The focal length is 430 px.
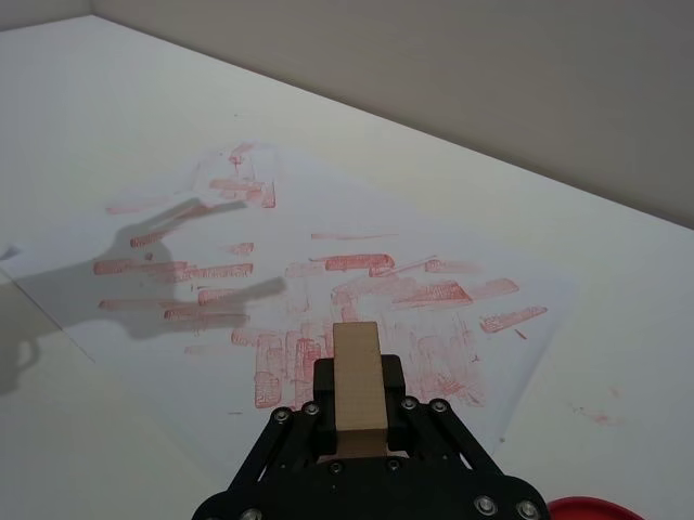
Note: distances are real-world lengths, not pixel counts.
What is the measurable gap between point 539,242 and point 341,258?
13.1 centimetres

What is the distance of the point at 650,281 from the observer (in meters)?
0.26

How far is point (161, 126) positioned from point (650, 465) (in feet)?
1.38

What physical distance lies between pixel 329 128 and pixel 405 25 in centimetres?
10.5

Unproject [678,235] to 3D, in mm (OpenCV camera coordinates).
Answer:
(223, -17, 284)

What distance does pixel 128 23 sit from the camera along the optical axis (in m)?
0.60

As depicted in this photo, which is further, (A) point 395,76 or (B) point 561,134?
(A) point 395,76

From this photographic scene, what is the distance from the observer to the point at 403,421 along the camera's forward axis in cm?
14.0

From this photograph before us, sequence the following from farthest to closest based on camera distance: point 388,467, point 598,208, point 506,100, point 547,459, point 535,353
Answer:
point 506,100 → point 598,208 → point 535,353 → point 547,459 → point 388,467

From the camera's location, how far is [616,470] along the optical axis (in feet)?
0.58

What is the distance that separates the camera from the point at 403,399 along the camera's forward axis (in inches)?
5.76

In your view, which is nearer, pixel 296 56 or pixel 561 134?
pixel 561 134

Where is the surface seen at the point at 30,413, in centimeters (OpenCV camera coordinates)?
(-14.0, 6.8, 18.9)

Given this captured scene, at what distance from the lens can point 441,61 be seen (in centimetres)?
34.3

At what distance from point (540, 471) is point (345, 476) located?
11.3cm

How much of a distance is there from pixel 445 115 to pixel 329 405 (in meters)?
0.30

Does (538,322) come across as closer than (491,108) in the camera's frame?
Yes

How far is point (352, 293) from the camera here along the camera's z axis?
24.5 cm

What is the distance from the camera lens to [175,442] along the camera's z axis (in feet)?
0.59

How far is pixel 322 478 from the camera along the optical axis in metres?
0.11

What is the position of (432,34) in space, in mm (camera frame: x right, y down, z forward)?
(69, -179, 335)

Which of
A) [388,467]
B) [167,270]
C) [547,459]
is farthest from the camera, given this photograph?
[167,270]
